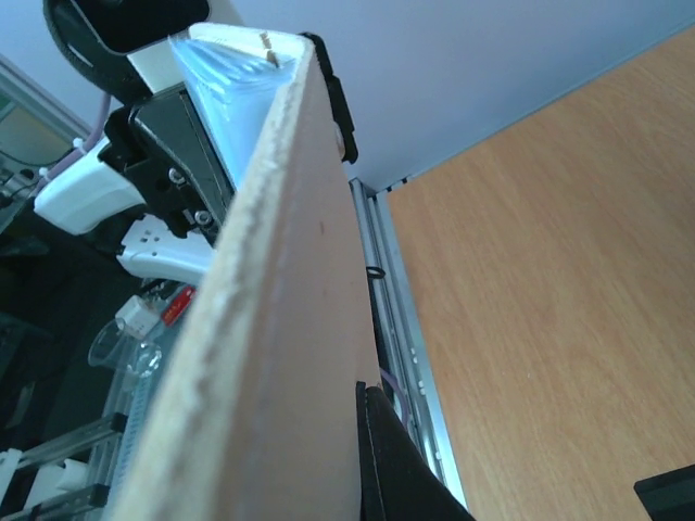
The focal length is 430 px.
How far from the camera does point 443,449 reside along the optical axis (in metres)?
0.427

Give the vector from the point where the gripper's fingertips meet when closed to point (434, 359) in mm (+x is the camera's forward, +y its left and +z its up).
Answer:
(391, -103, -83)

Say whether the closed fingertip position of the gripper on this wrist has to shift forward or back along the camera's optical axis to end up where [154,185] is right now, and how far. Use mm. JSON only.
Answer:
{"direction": "forward", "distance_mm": 96}

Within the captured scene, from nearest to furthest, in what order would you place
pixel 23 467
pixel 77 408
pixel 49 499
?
pixel 49 499, pixel 23 467, pixel 77 408

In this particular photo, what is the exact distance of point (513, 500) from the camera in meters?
0.369

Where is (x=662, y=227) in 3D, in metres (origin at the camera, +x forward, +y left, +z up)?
(0.429, -0.323, 0.030)

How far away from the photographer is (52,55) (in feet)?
1.864

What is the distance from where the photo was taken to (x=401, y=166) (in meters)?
0.752

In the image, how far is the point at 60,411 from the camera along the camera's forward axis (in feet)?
8.548

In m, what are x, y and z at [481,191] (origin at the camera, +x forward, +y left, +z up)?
(0.591, -0.190, 0.091)

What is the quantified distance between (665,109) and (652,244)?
0.196 metres

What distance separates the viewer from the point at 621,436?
35.2cm

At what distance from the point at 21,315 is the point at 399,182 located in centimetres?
387.0

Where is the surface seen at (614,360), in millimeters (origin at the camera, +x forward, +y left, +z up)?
(386, -246, -94)

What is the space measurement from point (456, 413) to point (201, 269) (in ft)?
1.005

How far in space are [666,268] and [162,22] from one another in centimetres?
46.1

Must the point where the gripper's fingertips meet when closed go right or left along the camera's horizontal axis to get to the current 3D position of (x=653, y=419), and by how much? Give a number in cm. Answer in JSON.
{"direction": "right", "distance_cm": 25.3}

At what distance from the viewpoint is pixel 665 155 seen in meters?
0.471

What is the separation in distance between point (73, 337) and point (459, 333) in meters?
3.400

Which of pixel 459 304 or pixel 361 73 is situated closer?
pixel 459 304

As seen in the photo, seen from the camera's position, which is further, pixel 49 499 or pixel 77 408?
pixel 77 408

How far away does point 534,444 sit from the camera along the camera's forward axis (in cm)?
38.3

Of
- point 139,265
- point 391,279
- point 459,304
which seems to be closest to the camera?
point 139,265

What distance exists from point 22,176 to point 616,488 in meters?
0.920

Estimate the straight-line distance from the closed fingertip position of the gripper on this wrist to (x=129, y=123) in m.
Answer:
0.137

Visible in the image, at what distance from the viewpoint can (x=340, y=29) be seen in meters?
0.579

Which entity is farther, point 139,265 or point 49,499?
point 49,499
